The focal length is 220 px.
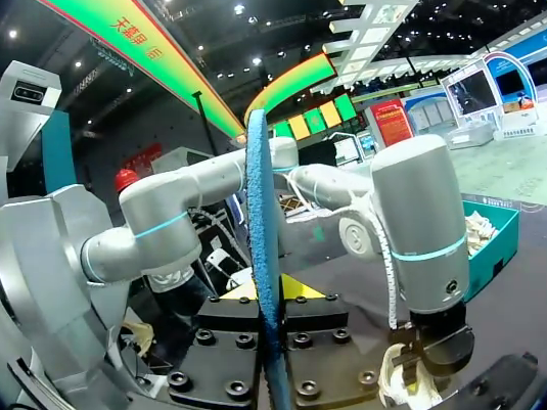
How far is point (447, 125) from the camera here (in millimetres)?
5471

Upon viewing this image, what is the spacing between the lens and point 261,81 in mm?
7213

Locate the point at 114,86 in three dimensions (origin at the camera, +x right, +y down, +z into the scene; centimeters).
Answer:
(-479.9, -350.7, 444.9)

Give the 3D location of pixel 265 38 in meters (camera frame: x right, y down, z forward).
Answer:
(-0.251, -5.191, 5.307)

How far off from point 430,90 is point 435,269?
361.21 inches

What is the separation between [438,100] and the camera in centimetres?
547.0

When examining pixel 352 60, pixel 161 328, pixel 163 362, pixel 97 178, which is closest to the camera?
pixel 163 362

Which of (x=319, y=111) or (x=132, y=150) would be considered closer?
(x=132, y=150)

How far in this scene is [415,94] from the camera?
6.145 m

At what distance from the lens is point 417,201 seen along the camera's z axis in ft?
0.537

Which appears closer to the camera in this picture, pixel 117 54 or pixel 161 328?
pixel 161 328

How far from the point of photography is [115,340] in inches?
15.73

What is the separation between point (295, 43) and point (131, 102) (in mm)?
5932

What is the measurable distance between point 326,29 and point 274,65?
239.4 cm

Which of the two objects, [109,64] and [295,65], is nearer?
[109,64]

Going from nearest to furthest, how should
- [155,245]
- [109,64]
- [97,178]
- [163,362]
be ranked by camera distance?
[155,245] < [163,362] < [109,64] < [97,178]

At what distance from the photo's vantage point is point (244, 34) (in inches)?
193.57

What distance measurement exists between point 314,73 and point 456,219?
7.905m

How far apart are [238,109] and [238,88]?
870 mm

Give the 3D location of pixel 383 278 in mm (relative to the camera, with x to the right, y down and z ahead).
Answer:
(393, 266, 671)

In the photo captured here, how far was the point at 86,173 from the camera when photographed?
18.191 ft

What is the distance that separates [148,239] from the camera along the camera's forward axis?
0.338 m

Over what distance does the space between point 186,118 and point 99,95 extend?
3.388 meters
